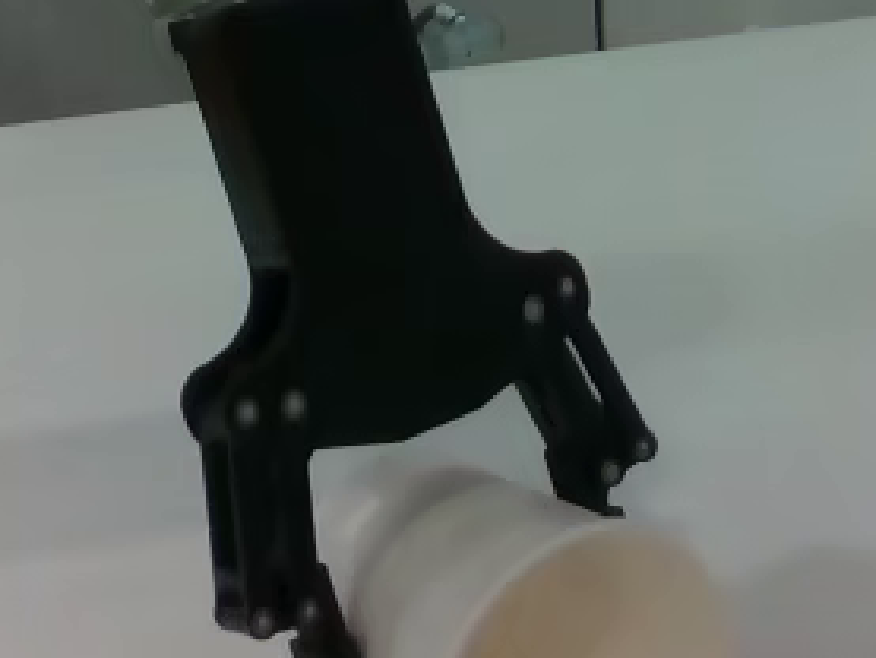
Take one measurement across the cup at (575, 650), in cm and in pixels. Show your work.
True span ≈ 8.3 cm
Opposite edges: (365, 650), (735, 650)
Span in the image = 735 − 365 = 370 px
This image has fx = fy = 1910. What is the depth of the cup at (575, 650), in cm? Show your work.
Distance from the camera = focal length × true span / span in the image = 1910 × 8.3 / 370 = 42.8 cm
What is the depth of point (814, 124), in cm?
79.6
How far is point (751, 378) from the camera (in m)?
0.61
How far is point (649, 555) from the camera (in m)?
0.42
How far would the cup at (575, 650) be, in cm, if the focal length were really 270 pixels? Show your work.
Distance from the camera = focal length × true span / span in the image = 270 × 8.3 / 370 = 6.1 cm
